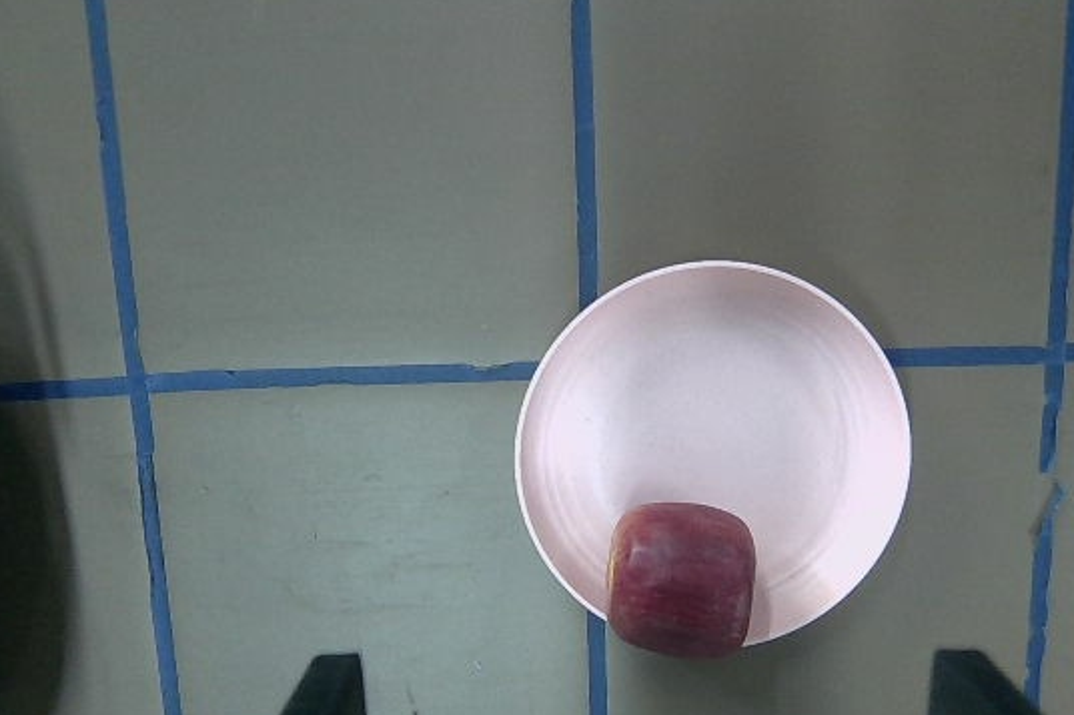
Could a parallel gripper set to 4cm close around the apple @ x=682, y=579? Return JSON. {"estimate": false}
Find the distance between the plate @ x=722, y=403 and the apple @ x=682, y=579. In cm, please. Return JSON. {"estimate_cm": 10.1}
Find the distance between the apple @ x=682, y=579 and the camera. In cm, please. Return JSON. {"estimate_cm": 42.9}
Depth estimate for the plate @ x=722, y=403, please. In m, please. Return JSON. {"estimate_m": 0.481}
